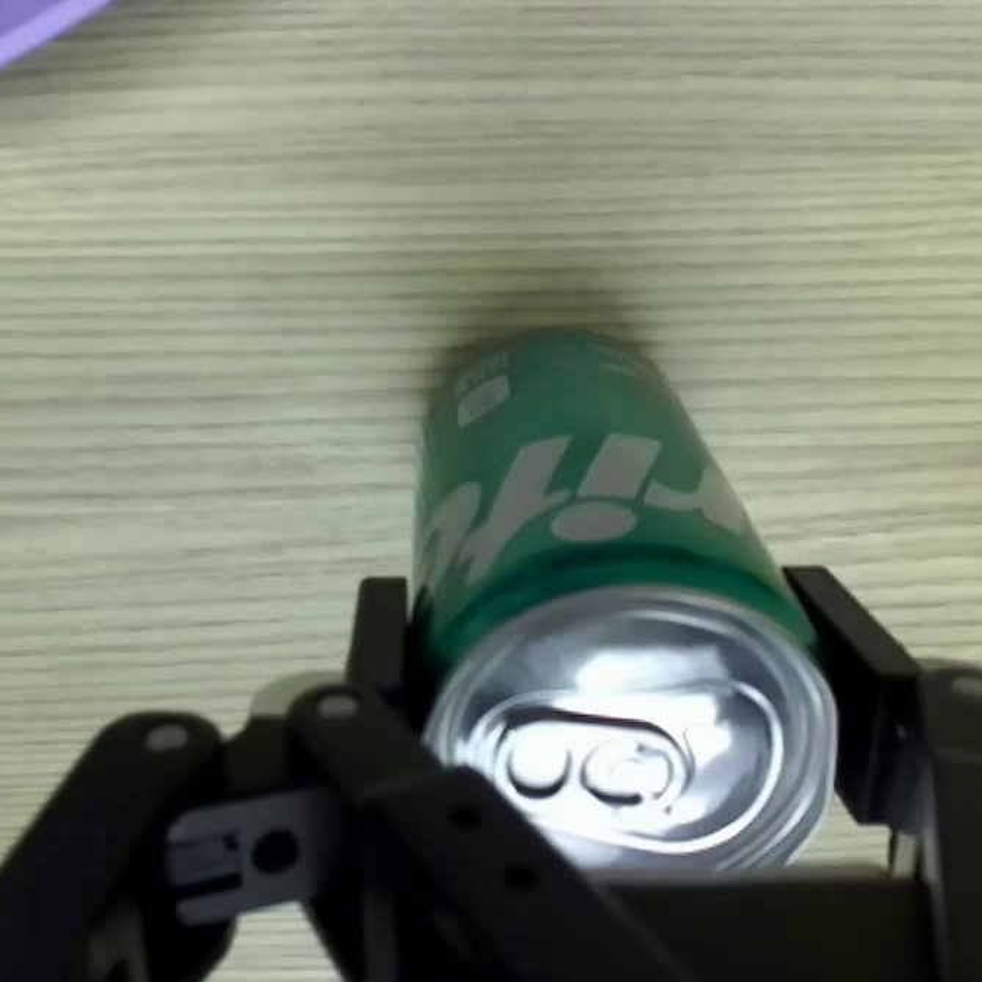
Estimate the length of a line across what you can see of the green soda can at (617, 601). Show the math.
Real size ≈ 4.9 cm
Endpoints: (415, 617), (788, 589)
Apparent size = sqrt((788 - 415)^2 + (617 - 589)^2) = 374 px
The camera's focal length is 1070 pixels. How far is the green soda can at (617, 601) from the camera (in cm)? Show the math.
Depth = focal length * real size / apparent size = 1070 * 4.9 / 374 = 14.0 cm
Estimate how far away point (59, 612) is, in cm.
25.8
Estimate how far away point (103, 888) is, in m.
0.092
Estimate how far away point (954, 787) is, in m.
0.094
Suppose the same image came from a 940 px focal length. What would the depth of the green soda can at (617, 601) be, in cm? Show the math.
Depth = focal length * real size / apparent size = 940 * 4.9 / 374 = 12.3 cm
